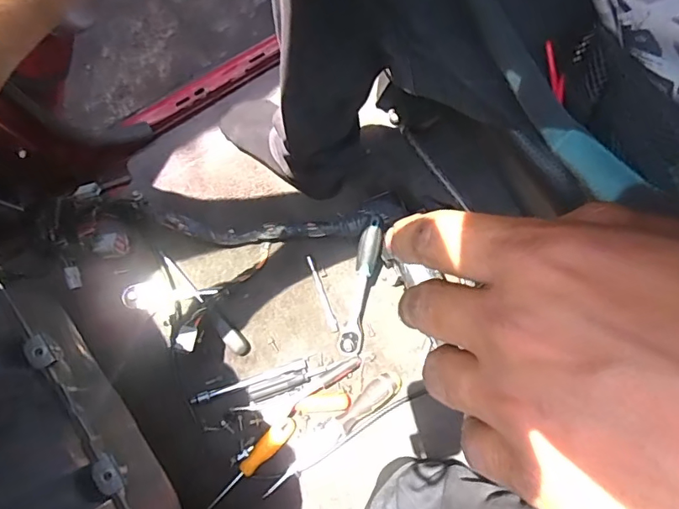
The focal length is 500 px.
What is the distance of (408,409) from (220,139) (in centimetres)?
51.4

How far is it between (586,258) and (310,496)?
1.949 ft

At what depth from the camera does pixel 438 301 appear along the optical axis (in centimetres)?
16.4

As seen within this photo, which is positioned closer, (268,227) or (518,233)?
(518,233)

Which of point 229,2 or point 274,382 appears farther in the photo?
point 229,2

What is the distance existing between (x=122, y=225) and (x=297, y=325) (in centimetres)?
30.1

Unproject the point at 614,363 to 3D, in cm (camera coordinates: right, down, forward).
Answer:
(6.3, 2.5, 11.3)

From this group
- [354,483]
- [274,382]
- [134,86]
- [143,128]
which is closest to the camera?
[354,483]

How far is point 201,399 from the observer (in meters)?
0.697

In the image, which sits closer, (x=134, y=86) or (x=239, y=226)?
(x=239, y=226)

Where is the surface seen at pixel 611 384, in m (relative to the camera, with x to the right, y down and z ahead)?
(0.062, 0.030, 0.113)

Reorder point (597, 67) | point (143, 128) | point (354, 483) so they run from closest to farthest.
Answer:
point (597, 67)
point (354, 483)
point (143, 128)

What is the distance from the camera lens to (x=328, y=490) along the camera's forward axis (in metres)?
0.622

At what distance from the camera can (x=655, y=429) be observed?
10.8 centimetres

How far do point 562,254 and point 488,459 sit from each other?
0.069 meters

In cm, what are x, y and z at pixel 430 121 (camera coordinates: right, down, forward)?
(13.1, -19.2, 71.6)

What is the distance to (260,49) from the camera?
0.873 meters

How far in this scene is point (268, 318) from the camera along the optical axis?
29.06 inches

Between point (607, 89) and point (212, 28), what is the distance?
1378 millimetres

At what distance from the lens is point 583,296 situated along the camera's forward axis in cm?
12.2

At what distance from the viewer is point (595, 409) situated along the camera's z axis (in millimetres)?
115

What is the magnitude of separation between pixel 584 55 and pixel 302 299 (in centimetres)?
51.5

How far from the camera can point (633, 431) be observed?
0.110 m
